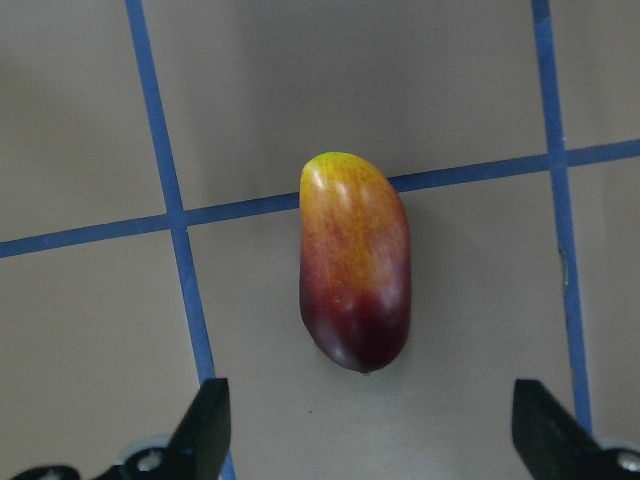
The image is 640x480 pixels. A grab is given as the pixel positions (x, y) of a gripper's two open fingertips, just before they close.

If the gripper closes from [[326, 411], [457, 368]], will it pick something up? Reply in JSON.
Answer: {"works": false, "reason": "misses"}

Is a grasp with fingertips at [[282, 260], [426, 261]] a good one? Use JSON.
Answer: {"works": true}

